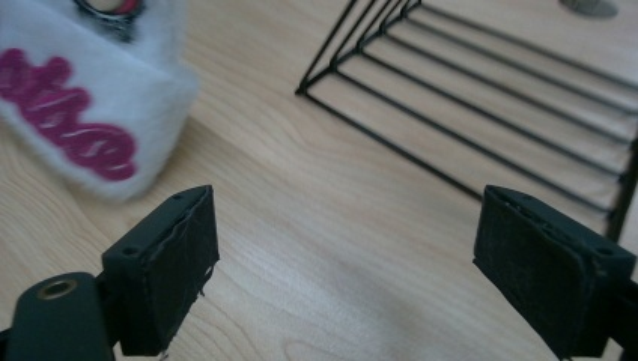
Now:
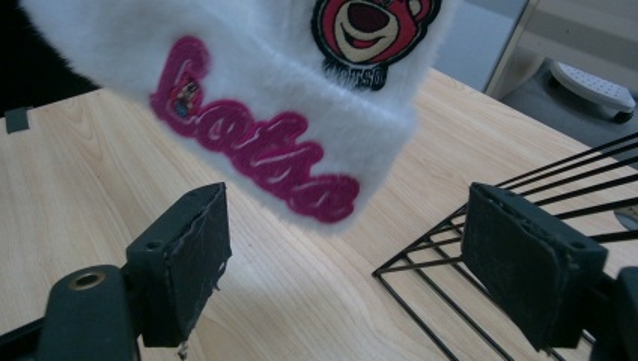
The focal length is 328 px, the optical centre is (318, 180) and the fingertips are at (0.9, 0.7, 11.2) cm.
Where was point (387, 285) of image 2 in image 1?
[316, 99]
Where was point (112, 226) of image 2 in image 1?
out of view
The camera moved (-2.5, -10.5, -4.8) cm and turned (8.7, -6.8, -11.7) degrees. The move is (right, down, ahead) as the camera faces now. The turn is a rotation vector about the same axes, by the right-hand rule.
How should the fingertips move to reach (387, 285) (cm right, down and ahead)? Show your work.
In image 1: (316, 99)
Lens distortion: small
Corrected for the turn = (316, 99) rotated by (-8.7, 6.8, 11.7) degrees = (366, 155)
Parallax in y = 155 − 285 = -130 px
Pixels from centre = 155 − 180 = -25 px
Depth = (focal length × move down − pixels from centre × move ahead) ÷ parallax = (328 × (-10.5) − (-25) × (-4.8)) ÷ (-130) = (-3444 − 120) ÷ (-130) = -3564 ÷ (-130) = 27.4 cm
Right of the camera = (x − centre x) × depth ÷ focal length = (387 − 318) × 27.4 ÷ 328 = 5.8 cm
Down from the camera = (y − centre y) × depth ÷ focal length = (285 − 180) × 27.4 ÷ 328 = 8.8 cm
From the fingertips = (right, down, depth) − fingertips = (5.8, 8.8, 27.4) − (0.9, 0.7, 11.2) = (4.9, 8.1, 16.2) cm
Would the fingertips close on that exact spot? no
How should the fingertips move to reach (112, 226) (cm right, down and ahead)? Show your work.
In image 1: out of view, so can't triangulate
Depth by eye ≈ 29.2 cm
Right of the camera ≈ -18.5 cm
Down from the camera ≈ 4.2 cm
From the fingertips = (right, down, depth) − fingertips = (-18.5, 4.2, 29.2) − (0.9, 0.7, 11.2) = (-19.4, 3.5, 18.0) cm
Would the fingertips close on that exact spot? no
